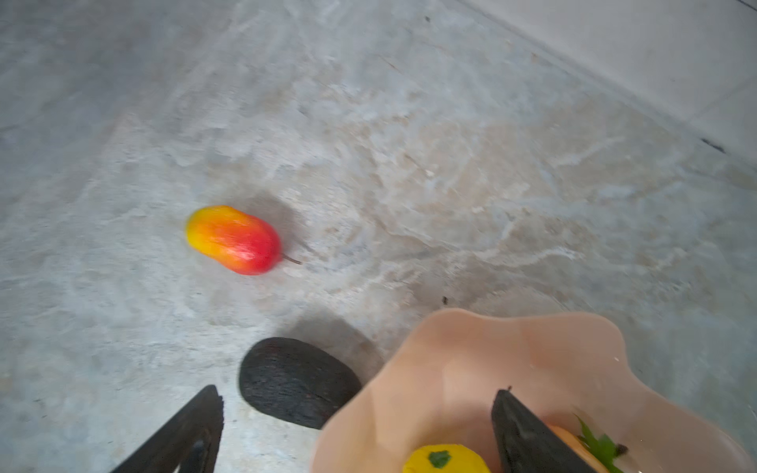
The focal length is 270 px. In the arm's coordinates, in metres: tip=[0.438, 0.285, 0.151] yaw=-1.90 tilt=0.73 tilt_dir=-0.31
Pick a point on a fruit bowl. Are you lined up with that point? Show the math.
Fruit bowl: pixel (466, 355)
Spot straight below the gripper: (369, 355)
Error right in the picture ≈ 0.077 m
Error up in the picture ≈ 0.000 m
Picture right, in the arm's axes = (cos(yaw), sin(yaw)) = (cos(-1.90), sin(-1.90)) = (-0.323, -0.946)
Picture up, in the arm's axes = (-sin(yaw), cos(yaw)) = (0.946, -0.323)
Move = error right × picture right + error up × picture up = 0.077 × (-0.323, -0.946) + 0.000 × (0.946, -0.323) = (-0.025, -0.073) m
New position = tip + move = (0.438, 0.285) + (-0.025, -0.073) = (0.413, 0.212) m
Distance to move = √((-0.025)² + (-0.073)²) = 0.077 m
Lined up (within 0.02 m)? 0.077 ≥ 0.02, so no
